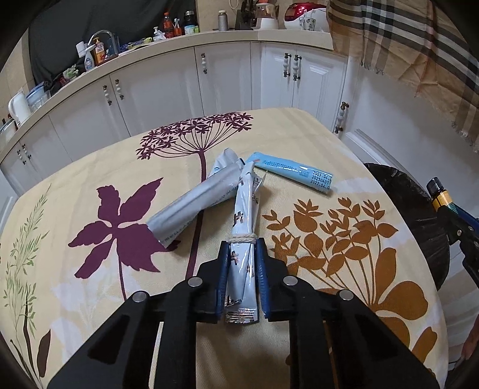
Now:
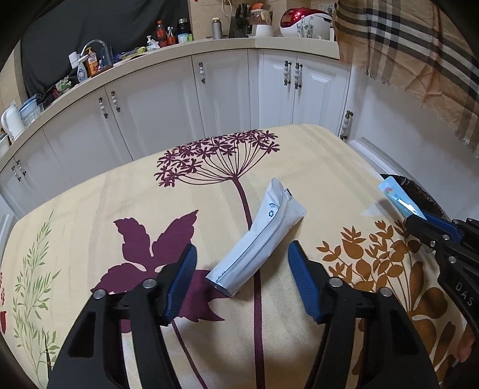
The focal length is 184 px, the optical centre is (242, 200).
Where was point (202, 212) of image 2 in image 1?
[166, 179]
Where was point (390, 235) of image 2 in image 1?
[355, 214]
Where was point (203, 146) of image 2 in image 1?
[182, 126]
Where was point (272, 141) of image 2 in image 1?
[247, 121]
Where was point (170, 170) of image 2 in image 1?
[149, 146]
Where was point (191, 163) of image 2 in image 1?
[167, 140]
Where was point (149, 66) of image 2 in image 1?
[153, 56]
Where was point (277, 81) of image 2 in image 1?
[277, 73]
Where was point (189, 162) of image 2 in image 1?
[166, 139]
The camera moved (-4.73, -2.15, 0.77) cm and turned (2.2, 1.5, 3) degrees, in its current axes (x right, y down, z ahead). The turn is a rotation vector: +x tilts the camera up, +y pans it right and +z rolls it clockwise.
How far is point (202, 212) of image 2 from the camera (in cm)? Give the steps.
In image 1: (166, 179)
Lens distortion: too large to triangulate
Estimated depth: about 16.8 cm
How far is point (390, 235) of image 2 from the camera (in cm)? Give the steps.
In image 1: (355, 214)
Lens distortion: too large to triangulate
Estimated depth: about 13.2 cm
